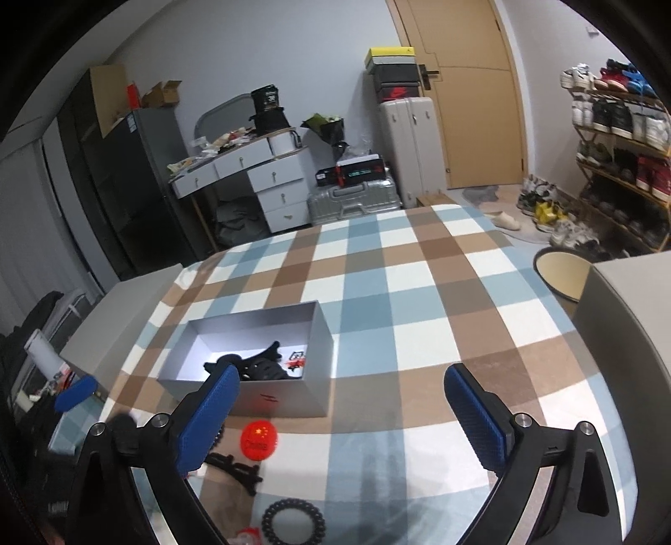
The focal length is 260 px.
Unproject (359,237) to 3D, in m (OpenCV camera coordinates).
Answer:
(0.032, -0.104, 0.495)

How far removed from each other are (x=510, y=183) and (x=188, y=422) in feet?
7.861

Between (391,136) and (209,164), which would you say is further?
(209,164)

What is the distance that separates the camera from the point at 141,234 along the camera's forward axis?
1659 millimetres

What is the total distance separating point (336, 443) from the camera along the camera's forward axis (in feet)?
0.646

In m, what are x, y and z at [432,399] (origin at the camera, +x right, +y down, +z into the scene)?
(0.080, 0.097, 0.208)

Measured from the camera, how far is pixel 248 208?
1.757m

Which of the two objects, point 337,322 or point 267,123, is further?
point 267,123

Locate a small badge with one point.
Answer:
(297, 360)

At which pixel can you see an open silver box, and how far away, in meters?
(289, 398), 0.202 meters

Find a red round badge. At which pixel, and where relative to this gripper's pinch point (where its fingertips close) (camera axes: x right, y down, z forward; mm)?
[259, 440], offset (-79, 103, 75)

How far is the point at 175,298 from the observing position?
1.629 feet

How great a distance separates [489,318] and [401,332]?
0.344ft

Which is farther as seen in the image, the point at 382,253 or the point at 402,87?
the point at 402,87

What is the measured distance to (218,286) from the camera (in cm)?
49.1

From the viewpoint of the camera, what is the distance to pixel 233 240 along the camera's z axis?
1.758 metres

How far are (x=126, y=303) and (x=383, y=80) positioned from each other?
5.157 feet

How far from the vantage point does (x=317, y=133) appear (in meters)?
1.468

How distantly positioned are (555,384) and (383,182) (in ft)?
3.937

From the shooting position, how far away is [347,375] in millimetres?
254
